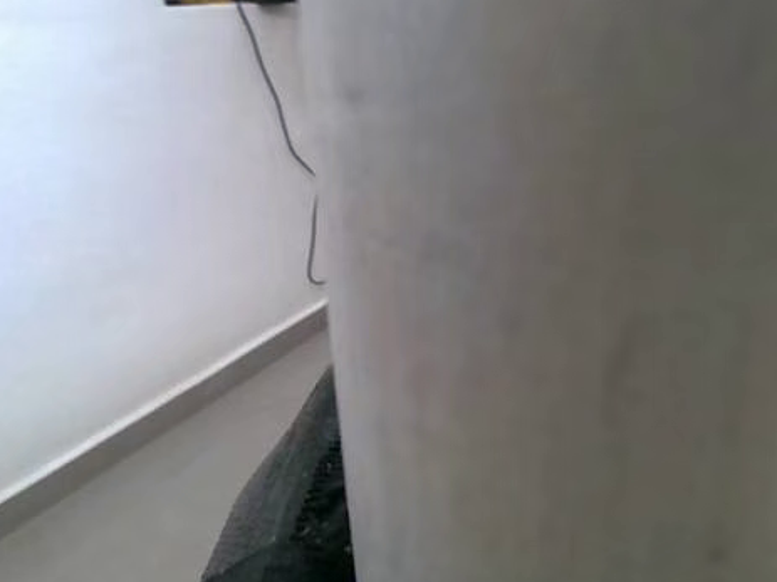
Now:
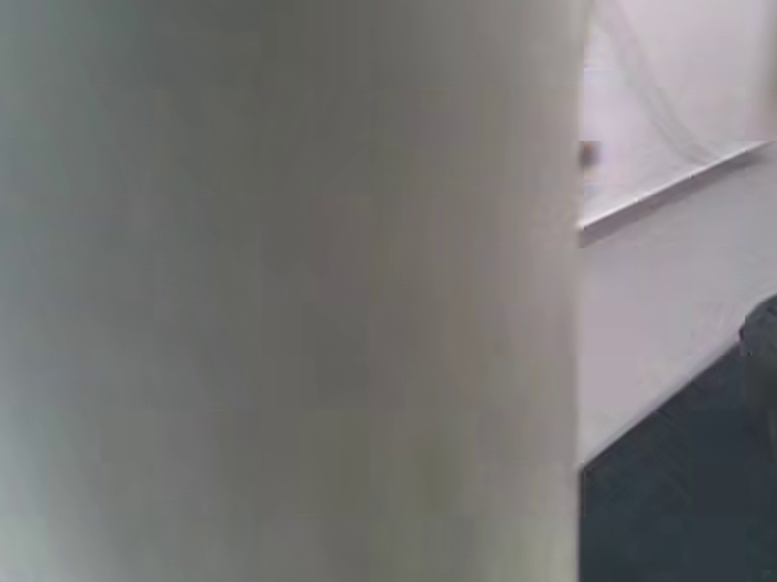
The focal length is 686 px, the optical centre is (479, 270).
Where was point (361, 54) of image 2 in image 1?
out of view
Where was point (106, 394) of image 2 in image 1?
out of view
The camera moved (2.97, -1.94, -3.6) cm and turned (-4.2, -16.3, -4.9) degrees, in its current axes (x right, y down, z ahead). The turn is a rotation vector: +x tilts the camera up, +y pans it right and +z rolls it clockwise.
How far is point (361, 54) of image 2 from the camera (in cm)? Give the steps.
Match in image 1: out of view, so can't triangulate
Depth ≈ 3.7 cm
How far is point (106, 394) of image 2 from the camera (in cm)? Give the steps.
Match in image 1: out of view, so can't triangulate
Depth ≈ 4.0 cm
